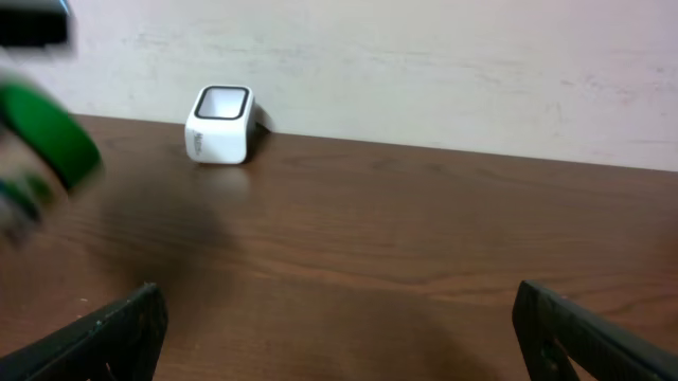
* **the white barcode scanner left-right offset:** left: 0.166 m
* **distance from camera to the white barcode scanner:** 0.483 m
